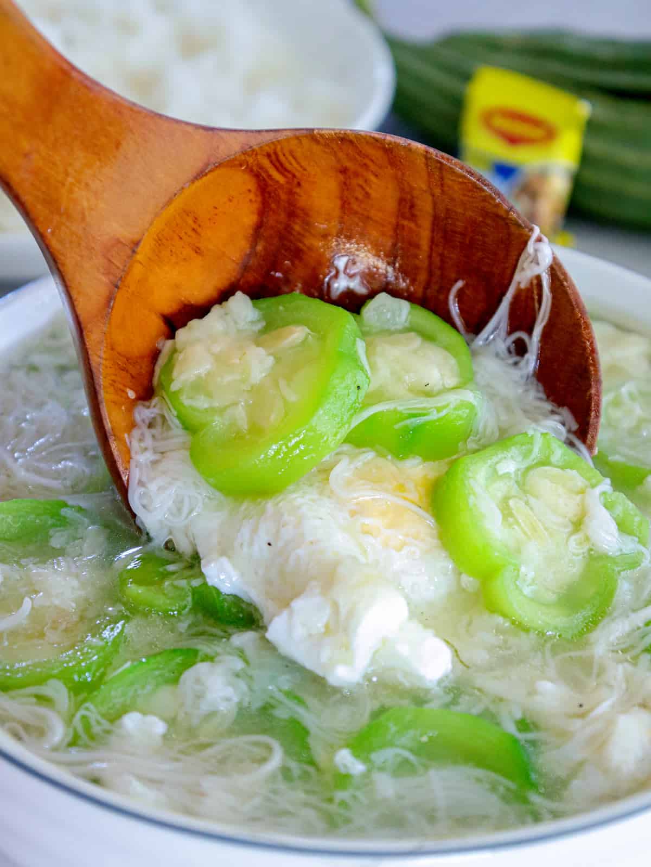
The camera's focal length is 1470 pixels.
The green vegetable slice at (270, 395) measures 4 centimetres across.
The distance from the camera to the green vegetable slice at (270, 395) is 32 centimetres.
